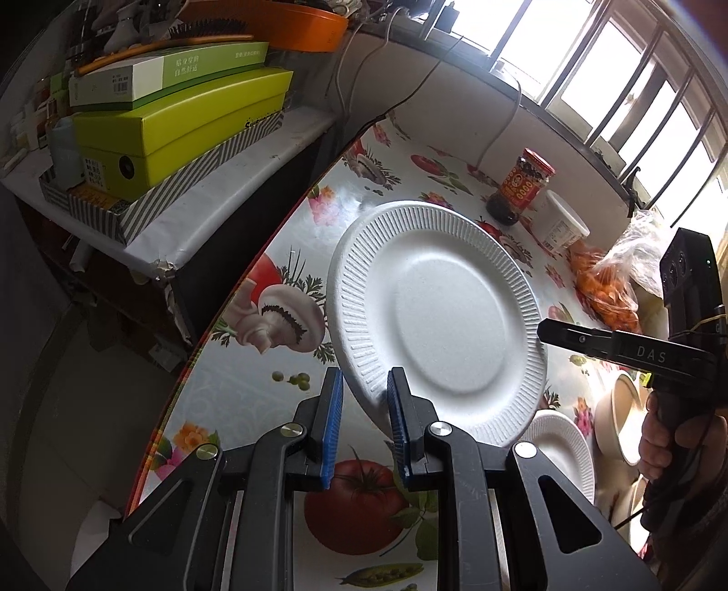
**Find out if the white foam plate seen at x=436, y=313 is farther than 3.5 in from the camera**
Yes.

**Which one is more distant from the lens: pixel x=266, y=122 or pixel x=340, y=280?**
Pixel x=266, y=122.

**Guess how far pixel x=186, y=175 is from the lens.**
8.6 in.

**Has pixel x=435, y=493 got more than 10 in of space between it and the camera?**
No.

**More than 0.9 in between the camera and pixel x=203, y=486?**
Yes.

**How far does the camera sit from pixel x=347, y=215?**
11.2 in.

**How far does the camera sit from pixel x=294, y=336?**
7.6 in.

